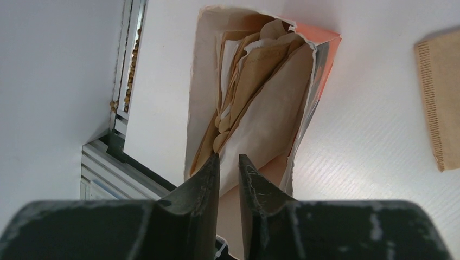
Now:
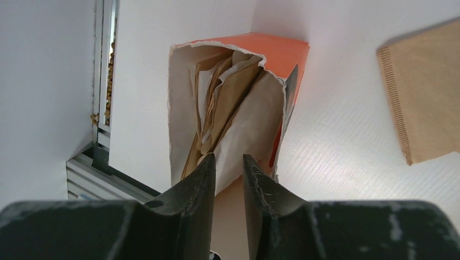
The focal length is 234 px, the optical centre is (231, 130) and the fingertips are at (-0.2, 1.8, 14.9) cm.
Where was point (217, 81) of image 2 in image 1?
[242, 52]
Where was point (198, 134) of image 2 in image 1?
[218, 109]
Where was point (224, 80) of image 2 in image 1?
[249, 51]
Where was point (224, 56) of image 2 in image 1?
[251, 32]
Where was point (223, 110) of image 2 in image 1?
[245, 87]
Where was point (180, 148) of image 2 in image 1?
[199, 121]
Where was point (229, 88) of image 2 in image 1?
[253, 63]
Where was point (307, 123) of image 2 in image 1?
[332, 119]
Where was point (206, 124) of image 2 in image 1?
[227, 99]
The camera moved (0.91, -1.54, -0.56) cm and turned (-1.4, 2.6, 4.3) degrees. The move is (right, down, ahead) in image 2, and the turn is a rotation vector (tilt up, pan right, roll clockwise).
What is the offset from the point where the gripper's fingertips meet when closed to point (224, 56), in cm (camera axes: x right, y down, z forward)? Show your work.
Match in image 1: (251, 32)
Lens distortion: small
Corrected for the turn = (251, 32) rotated by (1.4, -2.6, -4.3) degrees = (233, 25)
Disparity in y = 25 - 56 = -31 px
Pixels from centre = 25 - 130 = -105 px
Depth = (focal length * move down - pixels from centre * move ahead) / disparity = (234 * (-1.54) - (-105) * (-0.56)) / (-31) = (-360.36 - 58.8) / (-31) = -419.16 / (-31) = 13.5 cm
Right of the camera = (x - centre x) * depth / focal length = (224 - 231) * 13.5 / 234 = -0.4 cm
Down from the camera = (y - centre y) * depth / focal length = (56 - 130) * 13.5 / 234 = -4.3 cm
From the fingertips = (right, down, depth) - fingertips = (-0.4, -4.3, 13.5) - (-0.2, 1.8, 14.9) = (-0.2, -6.1, -1.4) cm
Between the fingers? no
